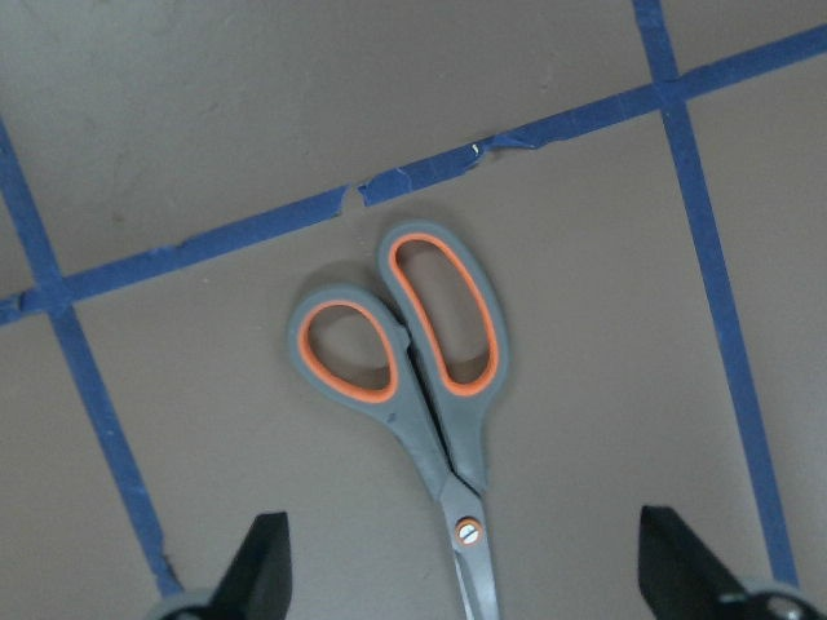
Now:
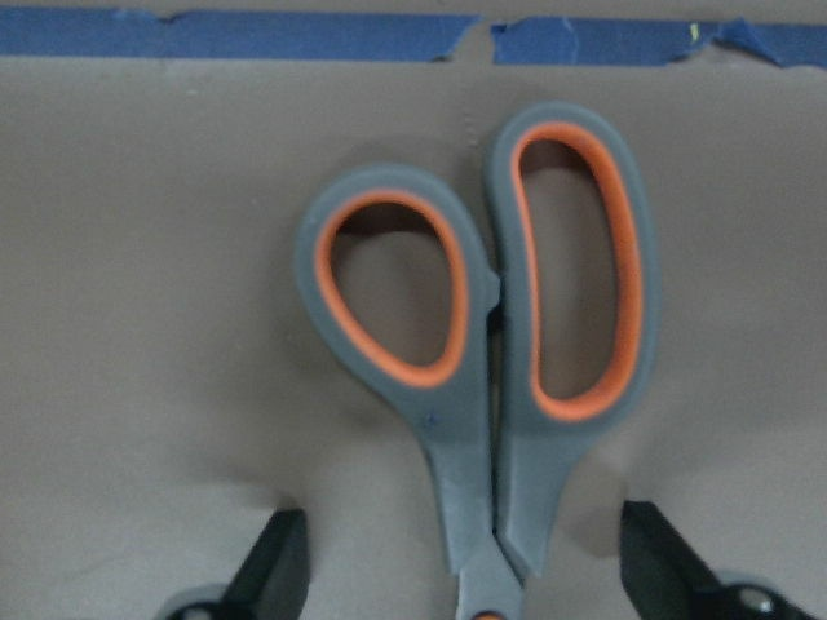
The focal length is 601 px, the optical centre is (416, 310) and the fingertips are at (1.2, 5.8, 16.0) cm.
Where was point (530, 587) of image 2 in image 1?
[484, 495]
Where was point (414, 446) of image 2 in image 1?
[387, 435]
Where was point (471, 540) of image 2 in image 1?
[439, 479]
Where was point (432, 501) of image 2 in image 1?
[409, 464]
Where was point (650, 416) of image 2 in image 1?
[527, 376]
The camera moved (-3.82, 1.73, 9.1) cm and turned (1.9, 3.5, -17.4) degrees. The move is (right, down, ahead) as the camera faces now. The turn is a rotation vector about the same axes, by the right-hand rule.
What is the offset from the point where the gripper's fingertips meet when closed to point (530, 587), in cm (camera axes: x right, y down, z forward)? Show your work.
Match in image 1: (484, 495)
Lens distortion: small
Without the rotation = (484, 495) rotated by (-1.9, -3.5, 17.4) degrees = (386, 523)
Disparity in x = 386 - 530 = -144 px
Pixels from centre = 386 - 416 = -30 px
Depth = (focal length * move right - pixels from centre * move ahead) / disparity = (601 * (-3.82) - (-30) * 9.1) / (-144) = (-2295.82 - (-273)) / (-144) = -2022.82 / (-144) = 14.0 cm
Right of the camera = (x - centre x) * depth / focal length = (530 - 416) * 14.0 / 601 = 2.7 cm
Down from the camera = (y - centre y) * depth / focal length = (587 - 310) * 14.0 / 601 = 6.5 cm
From the fingertips = (right, down, depth) - fingertips = (2.7, 6.5, 14.0) - (1.2, 5.8, 16.0) = (1.5, 0.7, -2.0) cm
Between the fingers? yes
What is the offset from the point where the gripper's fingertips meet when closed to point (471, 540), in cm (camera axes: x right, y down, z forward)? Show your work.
Match in image 1: (439, 479)
Lens distortion: small
Without the rotation = (439, 479) rotated by (-1.9, -3.5, 17.4) degrees = (348, 494)
Disparity in x = 348 - 471 = -123 px
Pixels from centre = 348 - 416 = -68 px
Depth = (focal length * move right - pixels from centre * move ahead) / disparity = (601 * (-3.82) - (-68) * 9.1) / (-123) = (-2295.82 - (-618.8)) / (-123) = -1677.02 / (-123) = 13.6 cm
Right of the camera = (x - centre x) * depth / focal length = (471 - 416) * 13.6 / 601 = 1.2 cm
Down from the camera = (y - centre y) * depth / focal length = (540 - 310) * 13.6 / 601 = 5.2 cm
From the fingertips = (right, down, depth) - fingertips = (1.2, 5.2, 13.6) - (1.2, 5.8, 16.0) = (0.0, -0.6, -2.4) cm
Between the fingers? yes
